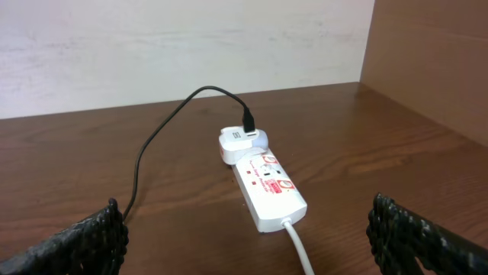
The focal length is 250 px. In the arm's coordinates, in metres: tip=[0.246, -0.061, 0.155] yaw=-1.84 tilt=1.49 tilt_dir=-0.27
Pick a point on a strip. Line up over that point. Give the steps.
Strip: pixel (266, 187)
Spot straight below the gripper: below the picture
Error right in the picture: about 0.028 m
Error up in the picture: about 0.173 m
Picture right, in the arm's axes = (cos(yaw), sin(yaw)) = (cos(-1.84), sin(-1.84)) = (-0.266, -0.964)
Picture up, in the arm's axes = (-sin(yaw), cos(yaw)) = (0.964, -0.266)
Move = error right * picture right + error up * picture up = 0.028 * (-0.266, -0.964) + 0.173 * (0.964, -0.266) = (0.159, -0.073) m
New position = tip + move = (0.246, -0.061) + (0.159, -0.073) = (0.405, -0.134) m
Distance to move = sqrt(0.159^2 + (-0.073)^2) = 0.175 m
Lined up to begin with (within 0.02 m)? 0.175 >= 0.02, so no
